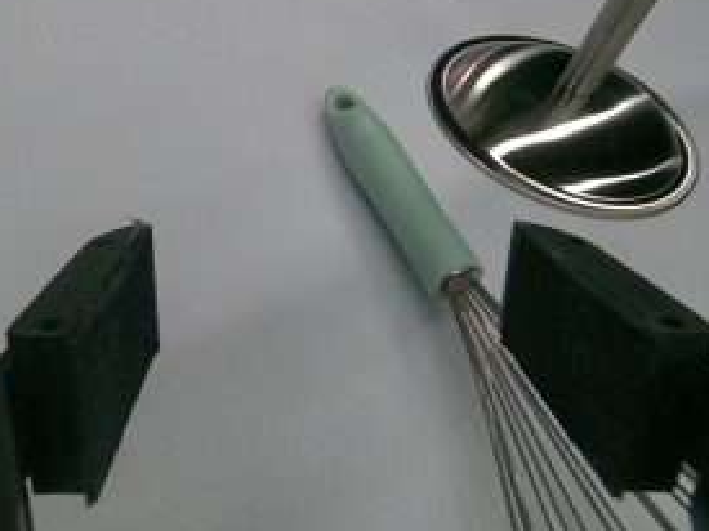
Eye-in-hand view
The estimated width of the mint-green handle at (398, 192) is 1.0 inches.
